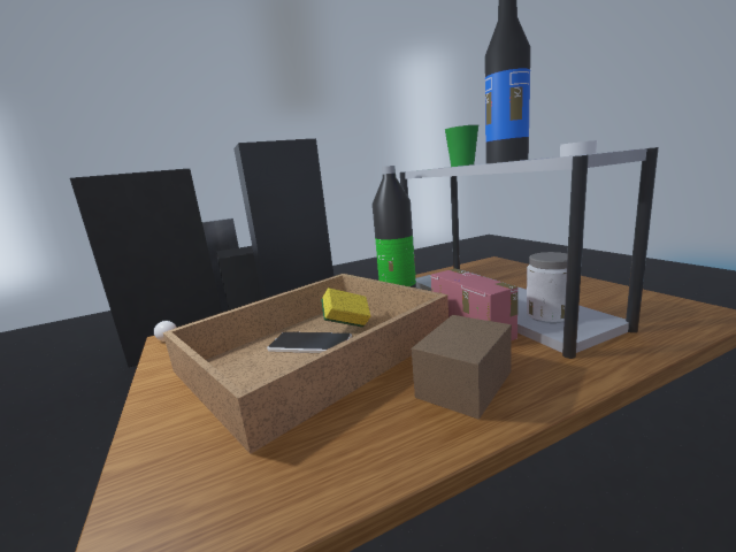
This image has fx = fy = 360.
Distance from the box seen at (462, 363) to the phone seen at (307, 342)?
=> 13.0 inches
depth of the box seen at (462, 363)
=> 17.1 inches
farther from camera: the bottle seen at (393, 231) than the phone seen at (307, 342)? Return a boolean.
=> True
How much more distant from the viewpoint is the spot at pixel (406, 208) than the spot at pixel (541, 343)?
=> 7.5 inches
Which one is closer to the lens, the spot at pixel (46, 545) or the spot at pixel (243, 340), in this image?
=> The spot at pixel (243, 340)
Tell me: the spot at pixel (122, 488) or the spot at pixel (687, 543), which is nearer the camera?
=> The spot at pixel (122, 488)
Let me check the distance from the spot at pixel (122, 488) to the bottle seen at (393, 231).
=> 24.1 inches
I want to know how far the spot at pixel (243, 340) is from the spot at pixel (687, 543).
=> 60.6 inches
